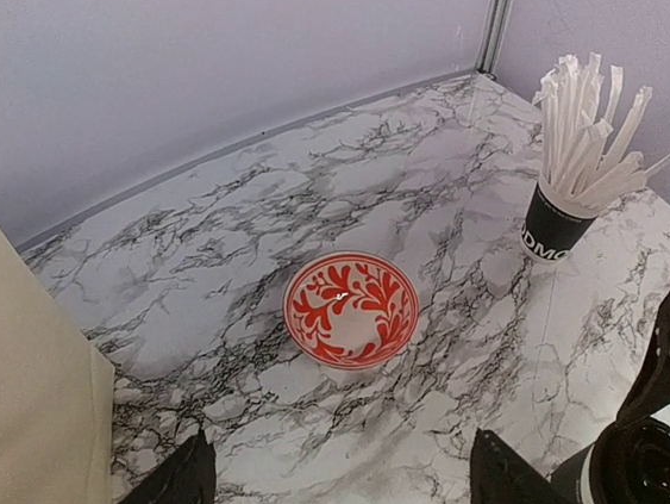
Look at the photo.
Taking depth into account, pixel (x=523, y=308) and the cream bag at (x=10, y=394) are 46 cm apart.
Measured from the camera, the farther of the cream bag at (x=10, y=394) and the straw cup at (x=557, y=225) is the straw cup.
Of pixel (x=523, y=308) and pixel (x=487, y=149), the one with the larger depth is pixel (x=487, y=149).
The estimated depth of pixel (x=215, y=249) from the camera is 45 cm.
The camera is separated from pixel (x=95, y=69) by 40 cm.
